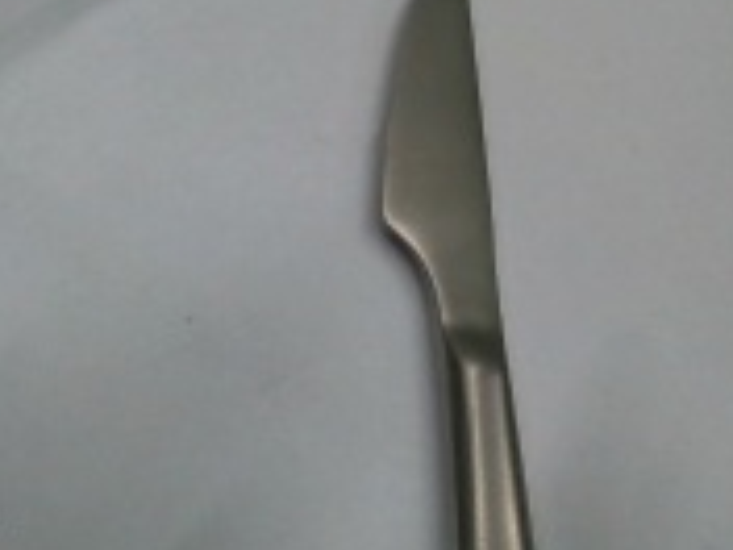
<question>Which is further off, pixel (306, 531) or the knife seen at (460, 297)?
A. pixel (306, 531)
B. the knife seen at (460, 297)</question>
<answer>B.</answer>
<question>What depth would a depth sensor at the camera report for pixel (60, 77)?
A. 0.12m
B. 0.18m</question>
<answer>B.</answer>
<question>Estimate the distance from the camera to pixel (643, 297).
A. 0.67m
B. 1.32m
C. 0.34m
D. 0.17m</question>
<answer>D.</answer>
<question>What's the spatial distance between pixel (60, 77) and the knife seen at (460, 297)?
A. 0.09m
B. 0.20m
C. 0.91m
D. 0.43m</question>
<answer>A.</answer>
